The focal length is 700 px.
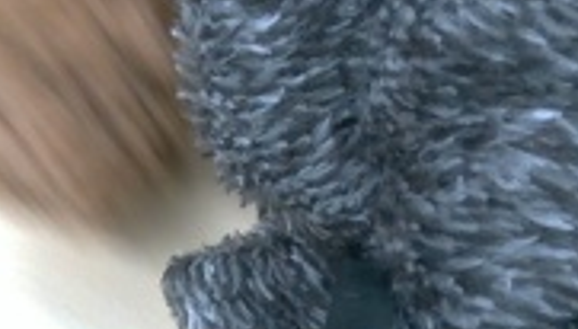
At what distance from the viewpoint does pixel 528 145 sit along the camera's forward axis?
81 millimetres

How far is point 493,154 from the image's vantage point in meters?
0.08

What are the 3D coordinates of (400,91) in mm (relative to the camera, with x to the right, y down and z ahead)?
(14, -9, 87)

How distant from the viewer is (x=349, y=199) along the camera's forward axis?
9.4 cm

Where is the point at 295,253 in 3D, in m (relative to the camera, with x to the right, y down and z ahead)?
(0.001, 0.013, 0.103)

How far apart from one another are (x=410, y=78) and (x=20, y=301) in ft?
0.37

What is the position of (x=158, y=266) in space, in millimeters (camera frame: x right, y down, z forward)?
(-29, 24, 163)

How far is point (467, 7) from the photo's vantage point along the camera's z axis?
8.3cm

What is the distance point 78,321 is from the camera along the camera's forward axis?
0.16m

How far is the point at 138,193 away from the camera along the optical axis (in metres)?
0.17

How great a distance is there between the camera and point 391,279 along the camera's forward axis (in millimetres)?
88

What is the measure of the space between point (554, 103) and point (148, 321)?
0.352 feet

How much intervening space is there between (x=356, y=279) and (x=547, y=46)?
0.124ft

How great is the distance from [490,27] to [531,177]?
0.061ft

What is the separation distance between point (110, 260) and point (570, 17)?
11.8 centimetres

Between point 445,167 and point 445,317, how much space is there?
0.02m

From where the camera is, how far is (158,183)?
0.545 ft

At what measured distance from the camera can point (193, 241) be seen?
165mm
